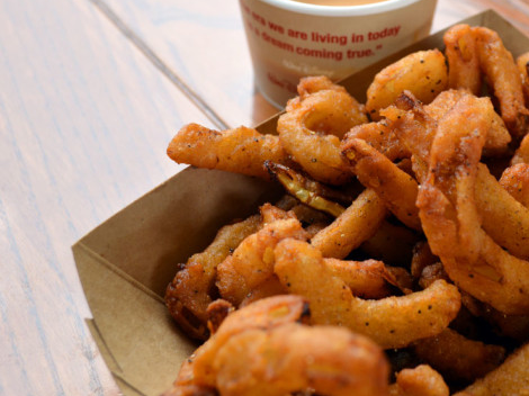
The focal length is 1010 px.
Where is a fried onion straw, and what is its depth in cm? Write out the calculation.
Pixel: (466, 225)
Edge pixels: (439, 124), (516, 313)
Apparent span = sqrt((516 - 439)^2 + (313 - 124)^2) = 204 px
Actual span ≈ 4.4 cm
Depth = focal length * actual span / apparent span = 1010 * 4.4 / 204 = 21.8 cm
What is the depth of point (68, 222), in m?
0.28
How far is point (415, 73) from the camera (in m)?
0.26
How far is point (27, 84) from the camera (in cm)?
31.8
